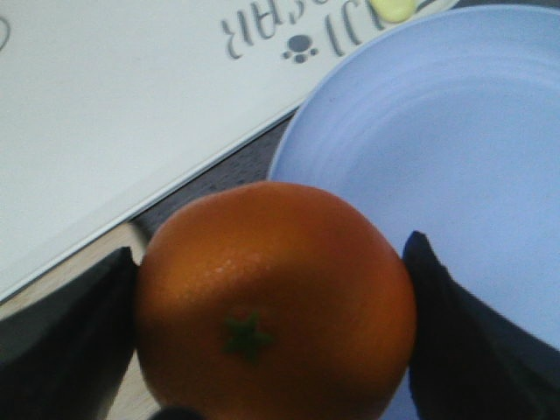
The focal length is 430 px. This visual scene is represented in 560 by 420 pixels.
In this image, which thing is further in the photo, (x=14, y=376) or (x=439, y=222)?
(x=439, y=222)

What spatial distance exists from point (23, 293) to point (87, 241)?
40 millimetres

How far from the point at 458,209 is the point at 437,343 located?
0.473ft

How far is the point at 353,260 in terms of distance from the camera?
93 millimetres

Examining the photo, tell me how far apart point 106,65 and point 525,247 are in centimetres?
26.0

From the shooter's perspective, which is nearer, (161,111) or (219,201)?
(219,201)

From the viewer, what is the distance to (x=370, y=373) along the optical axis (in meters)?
0.09

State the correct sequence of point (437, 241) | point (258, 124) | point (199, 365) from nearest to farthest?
point (199, 365) < point (437, 241) < point (258, 124)

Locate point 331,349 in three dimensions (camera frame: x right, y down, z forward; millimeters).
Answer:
(10, 32, 86)

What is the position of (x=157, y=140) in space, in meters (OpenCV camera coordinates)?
(-0.072, -0.029, 0.252)

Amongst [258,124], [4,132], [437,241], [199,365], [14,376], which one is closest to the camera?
[14,376]

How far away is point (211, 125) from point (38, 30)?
142mm

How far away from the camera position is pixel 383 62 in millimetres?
227

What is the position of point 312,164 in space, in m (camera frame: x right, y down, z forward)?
(0.018, -0.015, 0.236)

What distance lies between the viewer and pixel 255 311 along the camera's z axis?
0.09 meters

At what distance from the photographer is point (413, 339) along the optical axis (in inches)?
3.89

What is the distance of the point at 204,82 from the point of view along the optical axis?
0.853ft

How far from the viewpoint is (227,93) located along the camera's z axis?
0.26 metres

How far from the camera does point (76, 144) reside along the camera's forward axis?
10.10 inches

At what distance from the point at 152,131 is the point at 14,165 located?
0.278ft

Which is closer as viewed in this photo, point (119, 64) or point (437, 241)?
point (437, 241)

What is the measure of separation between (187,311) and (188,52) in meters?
0.21

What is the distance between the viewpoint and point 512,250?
0.21 m
